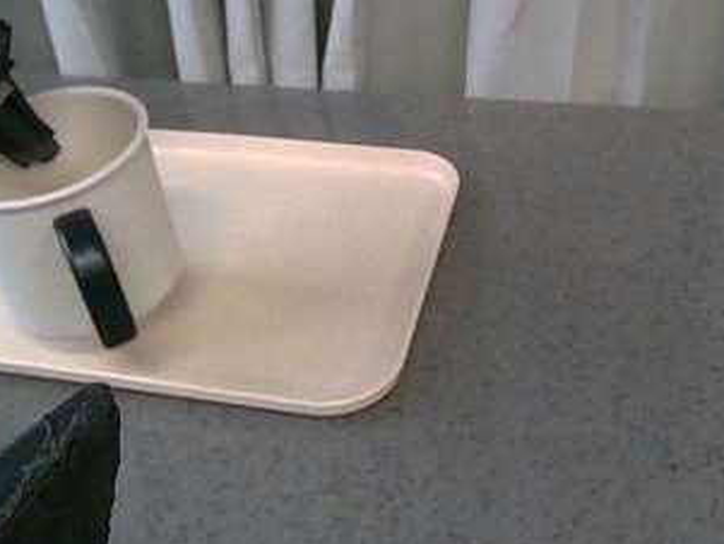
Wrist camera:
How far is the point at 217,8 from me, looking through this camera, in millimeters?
693 mm from the camera.
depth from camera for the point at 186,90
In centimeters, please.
Approximately 73.2 cm.
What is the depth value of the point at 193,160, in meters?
I'd estimate 0.637 m.
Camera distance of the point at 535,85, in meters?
0.655 m or so.
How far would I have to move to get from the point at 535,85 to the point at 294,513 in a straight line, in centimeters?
Looks like 37.7 cm.
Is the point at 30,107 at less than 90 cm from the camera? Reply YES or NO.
YES.
